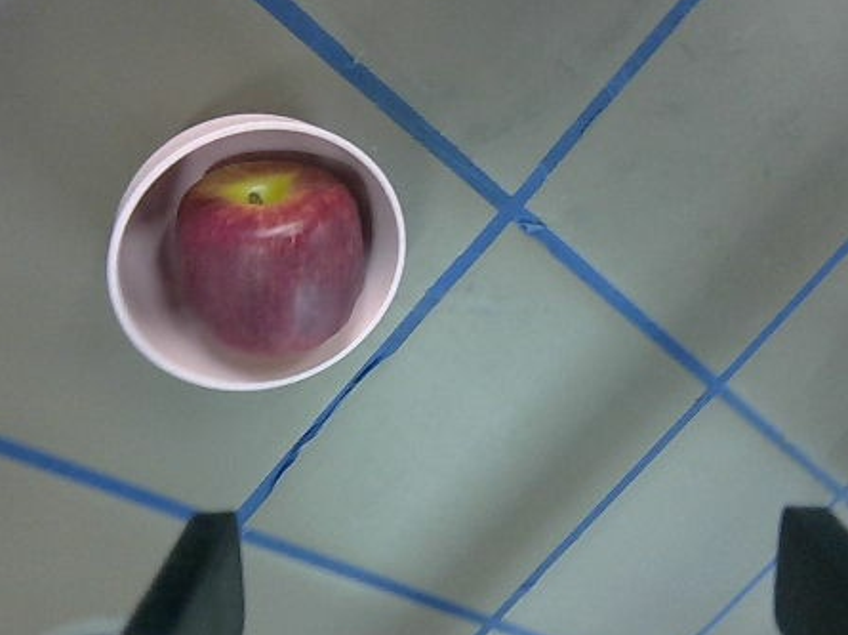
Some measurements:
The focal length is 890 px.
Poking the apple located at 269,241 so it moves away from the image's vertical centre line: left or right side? Right.
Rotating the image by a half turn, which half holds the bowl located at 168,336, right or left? Right.
